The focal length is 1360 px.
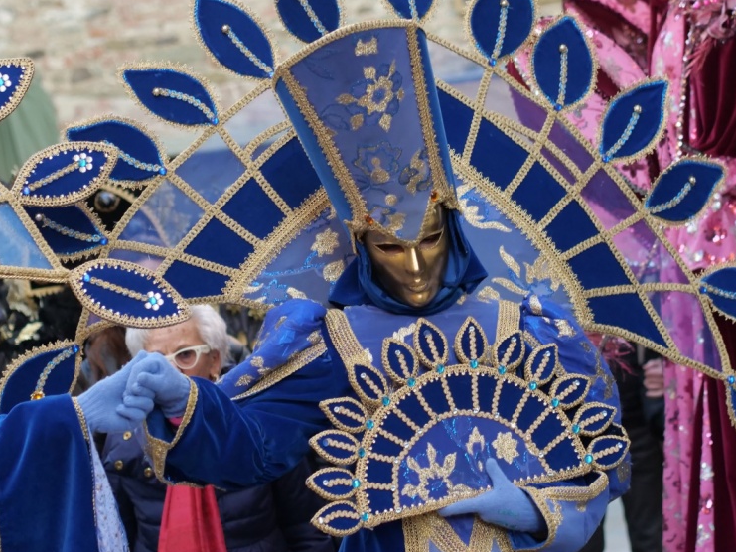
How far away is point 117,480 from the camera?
11.7 feet

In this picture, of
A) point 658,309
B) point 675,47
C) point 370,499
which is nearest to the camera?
point 370,499

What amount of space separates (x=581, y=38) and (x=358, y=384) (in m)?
1.02

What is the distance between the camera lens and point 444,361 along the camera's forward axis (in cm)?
278

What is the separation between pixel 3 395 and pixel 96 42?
7.26 meters

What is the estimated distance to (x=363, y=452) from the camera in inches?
107

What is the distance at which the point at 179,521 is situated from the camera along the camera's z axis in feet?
11.2

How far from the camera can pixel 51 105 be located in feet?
30.3

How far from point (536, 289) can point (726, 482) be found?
120cm

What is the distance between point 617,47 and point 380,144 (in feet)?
5.86

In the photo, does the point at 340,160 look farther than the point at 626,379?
No

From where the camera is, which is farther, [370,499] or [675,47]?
[675,47]

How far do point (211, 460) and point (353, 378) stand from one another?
1.09 ft

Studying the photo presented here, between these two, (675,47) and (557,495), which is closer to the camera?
(557,495)

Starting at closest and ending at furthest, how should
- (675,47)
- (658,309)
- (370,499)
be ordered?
(370,499)
(658,309)
(675,47)

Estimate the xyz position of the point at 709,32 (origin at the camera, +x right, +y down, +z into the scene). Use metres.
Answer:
(0.99, -0.71, 3.95)

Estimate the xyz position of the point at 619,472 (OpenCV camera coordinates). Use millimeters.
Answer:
(534, 417, 2915)

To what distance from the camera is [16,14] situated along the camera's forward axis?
31.6ft

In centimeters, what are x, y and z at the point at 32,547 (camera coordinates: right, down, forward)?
(-62, 50, 250)

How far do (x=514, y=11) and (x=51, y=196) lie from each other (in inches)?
44.7

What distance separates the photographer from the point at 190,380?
102 inches

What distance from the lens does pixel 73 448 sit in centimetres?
252

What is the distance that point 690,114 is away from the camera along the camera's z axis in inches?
160
